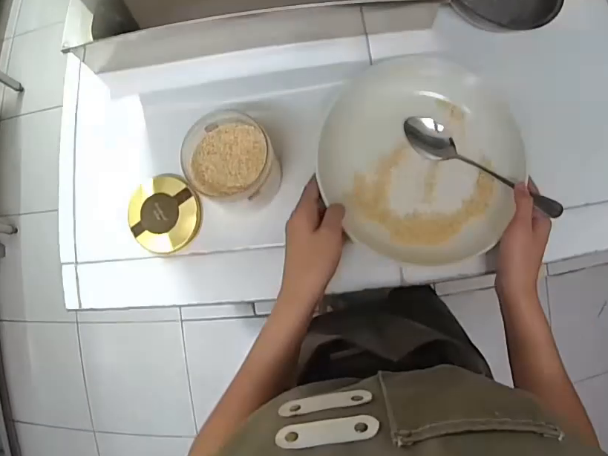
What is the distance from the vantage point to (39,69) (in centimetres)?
151.6

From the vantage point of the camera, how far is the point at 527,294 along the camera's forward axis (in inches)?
16.15

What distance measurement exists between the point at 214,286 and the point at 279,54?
0.944ft

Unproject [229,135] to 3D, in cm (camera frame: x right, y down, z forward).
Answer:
(-7.7, -9.3, 45.6)

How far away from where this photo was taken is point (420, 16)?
1.718 feet

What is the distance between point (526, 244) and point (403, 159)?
0.170 m

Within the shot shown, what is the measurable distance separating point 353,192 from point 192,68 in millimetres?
252

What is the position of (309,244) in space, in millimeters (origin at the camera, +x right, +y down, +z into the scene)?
(5, 15, 420)

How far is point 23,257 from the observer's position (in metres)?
1.471

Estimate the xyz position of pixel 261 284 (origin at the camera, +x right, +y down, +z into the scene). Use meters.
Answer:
(-0.048, 0.065, 0.516)

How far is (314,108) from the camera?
1.698 feet

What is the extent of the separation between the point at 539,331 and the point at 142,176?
0.466 metres

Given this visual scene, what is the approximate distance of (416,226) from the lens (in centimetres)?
48.9

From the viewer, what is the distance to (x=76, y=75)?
0.549 m

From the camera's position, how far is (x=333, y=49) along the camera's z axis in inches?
20.72

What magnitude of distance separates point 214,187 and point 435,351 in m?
0.289

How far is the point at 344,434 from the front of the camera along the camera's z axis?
0.849 feet
